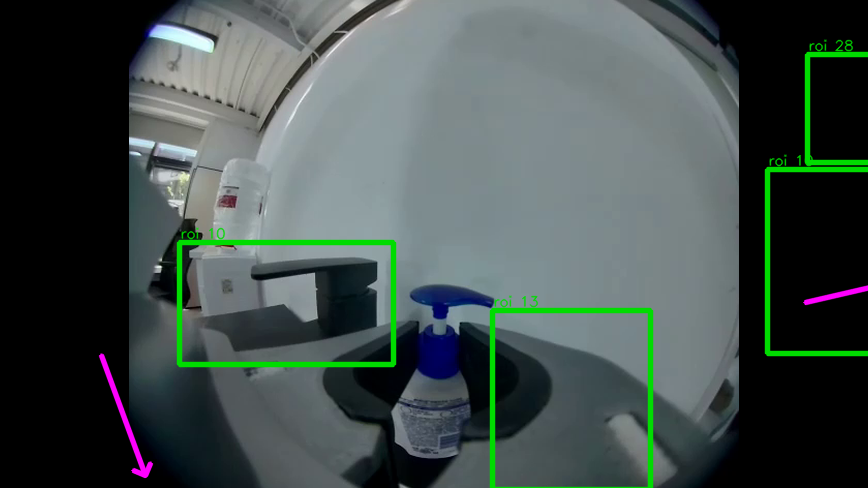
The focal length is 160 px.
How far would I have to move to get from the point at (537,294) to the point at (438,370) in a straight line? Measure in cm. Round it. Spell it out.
Eleven centimetres.

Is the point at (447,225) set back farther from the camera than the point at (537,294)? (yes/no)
Yes.

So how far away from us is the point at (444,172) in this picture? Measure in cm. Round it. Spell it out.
Seventeen centimetres.

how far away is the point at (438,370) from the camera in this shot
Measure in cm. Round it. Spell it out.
Nine centimetres.

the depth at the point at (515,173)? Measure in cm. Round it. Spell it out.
Fourteen centimetres.

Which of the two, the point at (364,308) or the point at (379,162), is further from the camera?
The point at (379,162).

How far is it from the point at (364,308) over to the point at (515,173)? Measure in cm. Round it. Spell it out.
Nineteen centimetres.

